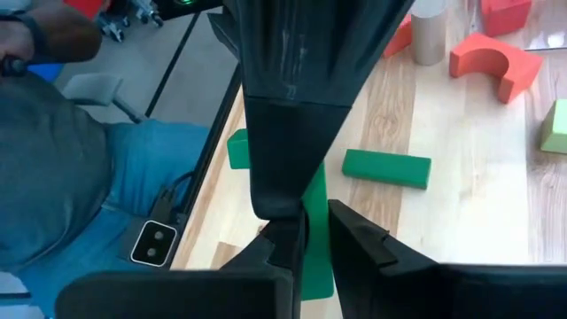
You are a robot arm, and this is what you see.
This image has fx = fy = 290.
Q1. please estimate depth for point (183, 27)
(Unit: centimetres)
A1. 214.1 centimeters

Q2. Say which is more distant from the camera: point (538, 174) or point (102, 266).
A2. point (102, 266)

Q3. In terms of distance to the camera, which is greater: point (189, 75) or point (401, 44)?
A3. point (189, 75)

